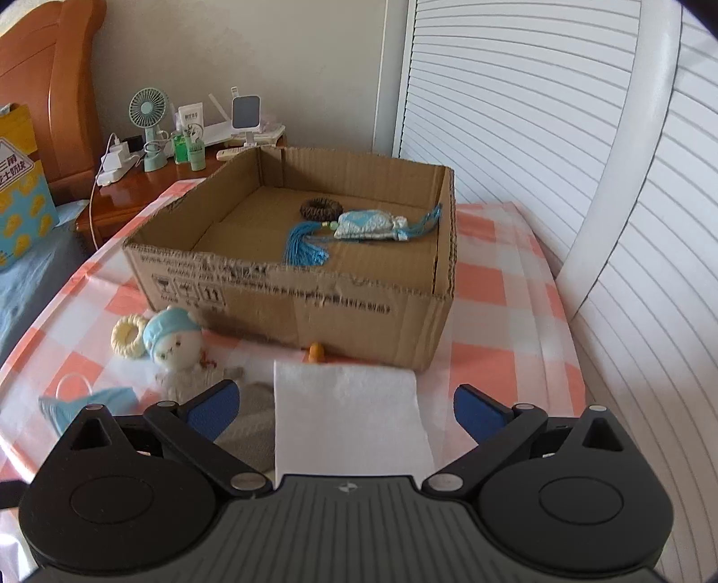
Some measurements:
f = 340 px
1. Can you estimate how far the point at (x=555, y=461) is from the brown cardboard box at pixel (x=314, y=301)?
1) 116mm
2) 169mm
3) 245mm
2)
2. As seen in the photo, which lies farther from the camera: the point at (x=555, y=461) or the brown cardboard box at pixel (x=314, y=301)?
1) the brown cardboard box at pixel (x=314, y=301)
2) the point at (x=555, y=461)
1)
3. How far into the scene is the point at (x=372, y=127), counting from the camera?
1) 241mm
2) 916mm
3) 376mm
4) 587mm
2)
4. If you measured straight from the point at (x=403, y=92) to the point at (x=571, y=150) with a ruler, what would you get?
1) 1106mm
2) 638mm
2)
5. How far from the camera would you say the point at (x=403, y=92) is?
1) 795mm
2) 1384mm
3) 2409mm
1)
